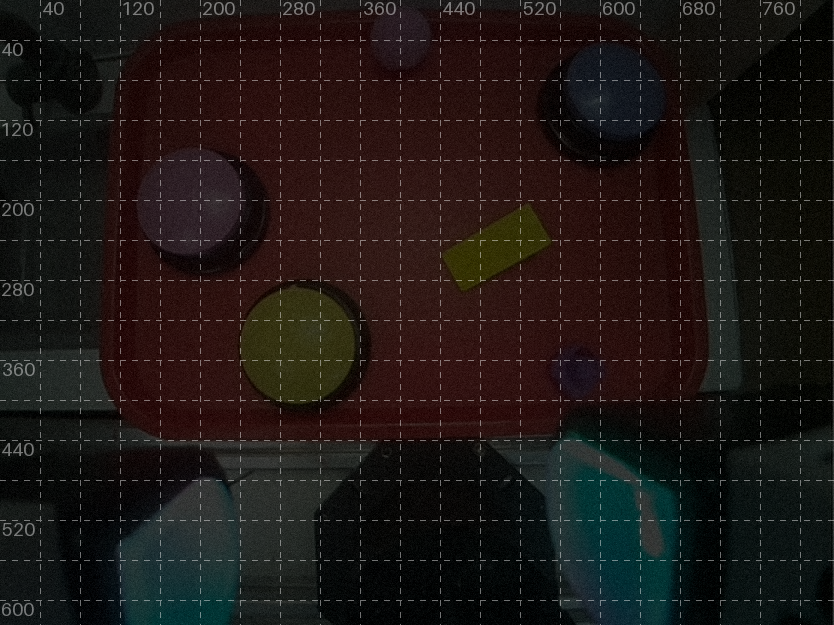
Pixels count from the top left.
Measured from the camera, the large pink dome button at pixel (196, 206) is 0.265 m away.
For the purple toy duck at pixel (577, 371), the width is 0.032 m.
